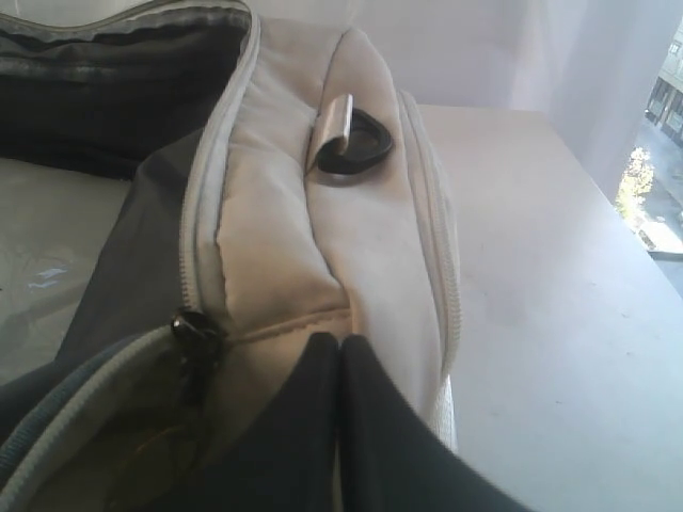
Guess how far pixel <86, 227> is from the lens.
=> That's 0.35 m.
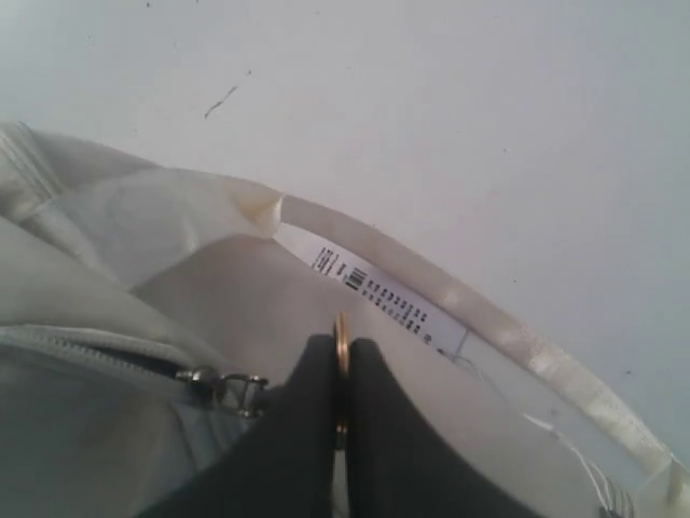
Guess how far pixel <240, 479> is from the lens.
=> That's 0.07 m.
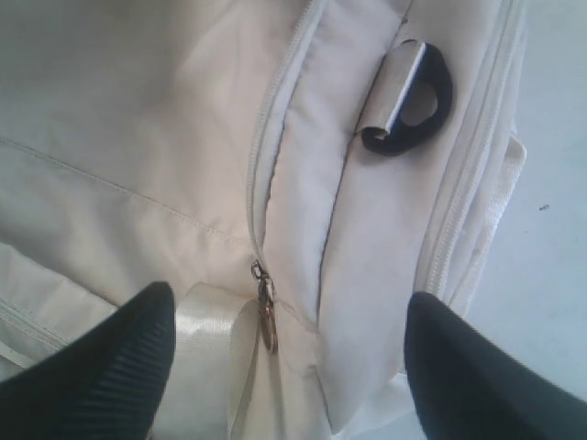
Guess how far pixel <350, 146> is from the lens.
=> That's 0.17 m.
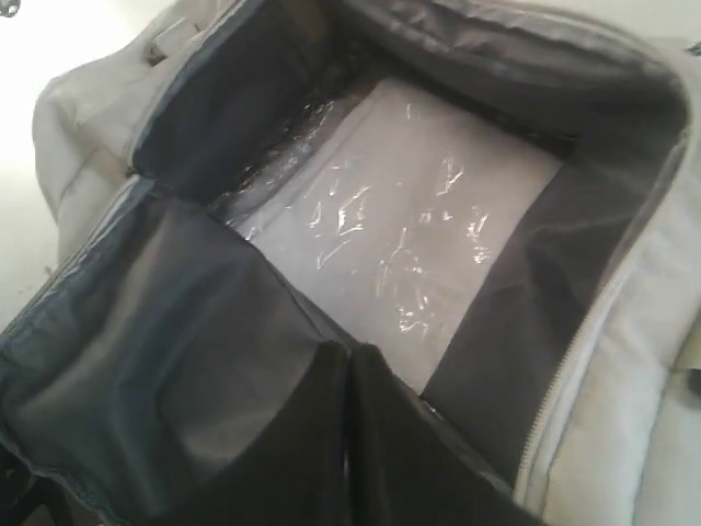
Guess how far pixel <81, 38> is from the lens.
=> That's 0.67 m.
